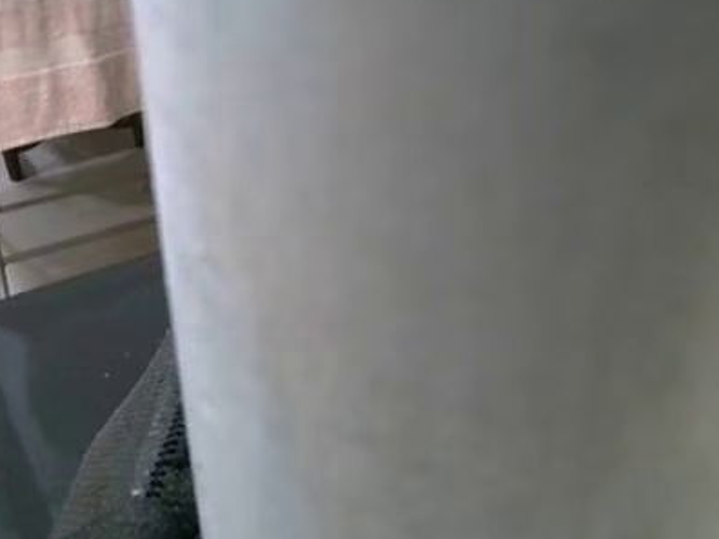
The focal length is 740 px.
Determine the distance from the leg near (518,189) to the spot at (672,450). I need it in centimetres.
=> 2.4 centimetres
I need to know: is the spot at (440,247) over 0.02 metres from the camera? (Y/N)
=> Y
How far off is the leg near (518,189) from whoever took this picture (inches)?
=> 1.7 inches
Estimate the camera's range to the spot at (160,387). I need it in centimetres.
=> 7.2 centimetres
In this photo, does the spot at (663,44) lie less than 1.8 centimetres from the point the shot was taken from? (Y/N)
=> N
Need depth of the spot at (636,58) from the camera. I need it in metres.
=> 0.038 metres
